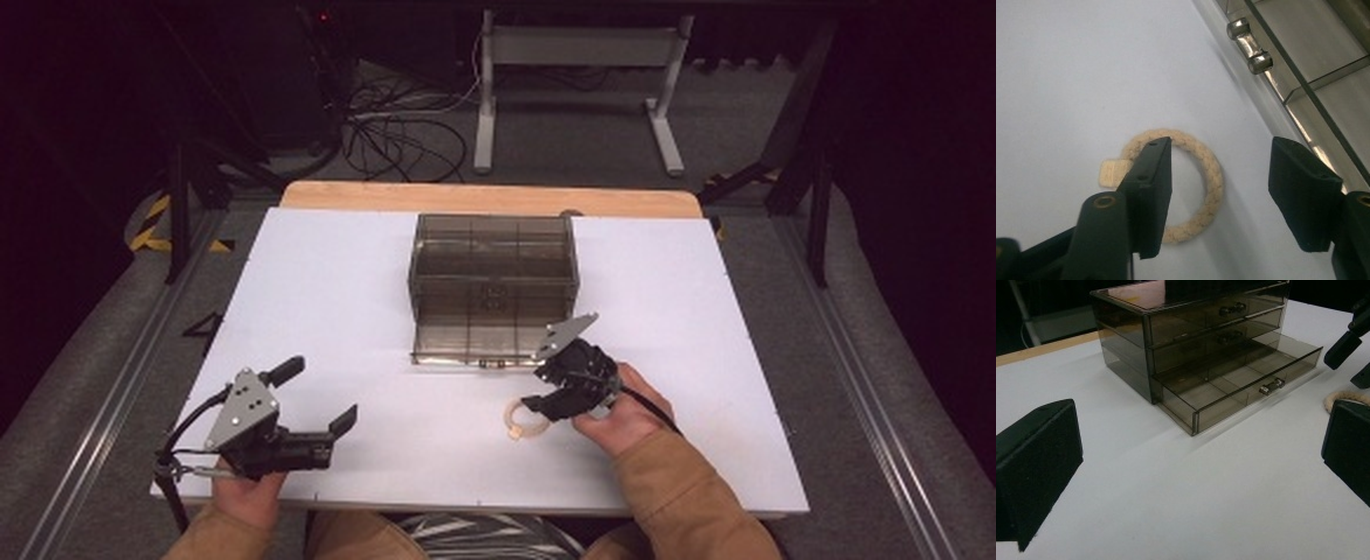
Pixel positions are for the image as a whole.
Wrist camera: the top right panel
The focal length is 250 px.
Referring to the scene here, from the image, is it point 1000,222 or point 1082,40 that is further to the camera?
point 1082,40

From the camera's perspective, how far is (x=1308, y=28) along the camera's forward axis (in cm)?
15.9

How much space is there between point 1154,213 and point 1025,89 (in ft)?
0.419

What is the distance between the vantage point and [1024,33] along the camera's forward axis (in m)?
0.166

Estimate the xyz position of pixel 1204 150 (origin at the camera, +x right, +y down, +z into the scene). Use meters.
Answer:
(0.011, 0.005, 0.133)

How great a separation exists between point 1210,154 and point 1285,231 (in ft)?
0.177

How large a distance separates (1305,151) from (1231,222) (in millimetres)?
61

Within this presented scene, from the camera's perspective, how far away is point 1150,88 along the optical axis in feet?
0.498

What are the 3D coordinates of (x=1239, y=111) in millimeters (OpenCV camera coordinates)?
(33, -17, 146)

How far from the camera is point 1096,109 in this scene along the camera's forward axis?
0.148m

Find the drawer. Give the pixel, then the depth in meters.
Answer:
(1357, 94), 0.143 meters

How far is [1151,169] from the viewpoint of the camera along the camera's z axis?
0.078 m

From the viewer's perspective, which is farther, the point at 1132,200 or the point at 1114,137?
the point at 1114,137

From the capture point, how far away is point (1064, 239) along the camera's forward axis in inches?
2.53

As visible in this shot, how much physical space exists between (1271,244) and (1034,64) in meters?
0.170

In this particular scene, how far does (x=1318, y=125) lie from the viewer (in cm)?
11.8

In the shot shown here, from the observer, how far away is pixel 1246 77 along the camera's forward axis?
153 millimetres
